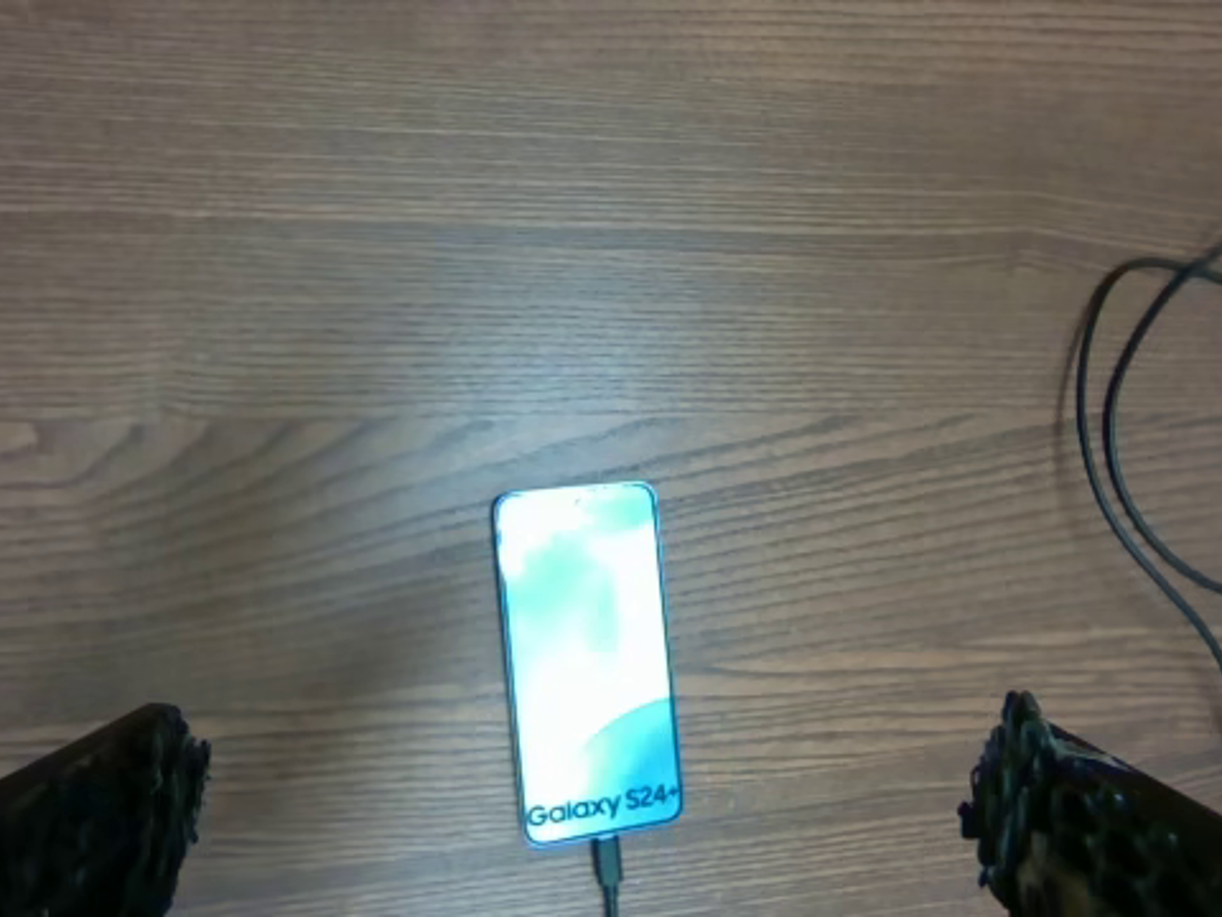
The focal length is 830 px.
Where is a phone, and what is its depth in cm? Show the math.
Location: (579, 533)
Edge pixels: (573, 488), (603, 834)
Size in pixels = √((603 - 573)² + (834 - 488)²) = 347 px
Physical size ≈ 15.6 cm
Distance from the camera = focal length · physical size / size in pixels = 830 · 15.6 / 347 = 37.3 cm
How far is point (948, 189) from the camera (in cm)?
44.9
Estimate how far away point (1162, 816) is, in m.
0.07
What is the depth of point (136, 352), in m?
0.35
